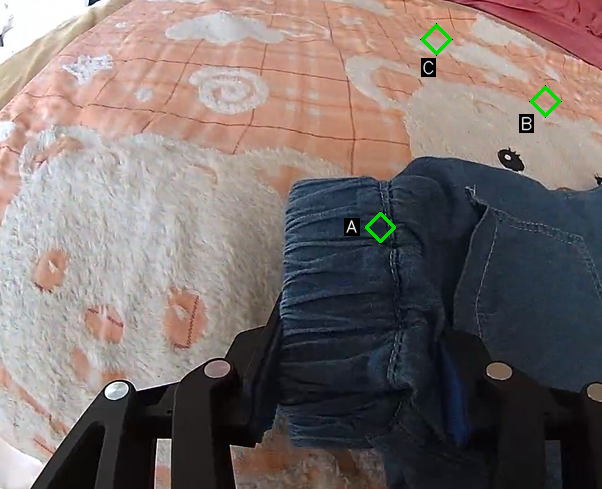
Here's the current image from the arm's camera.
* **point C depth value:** 38.9 centimeters
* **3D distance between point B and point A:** 36.9 centimeters
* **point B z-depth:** 31.7 centimeters
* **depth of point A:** 11.5 centimeters
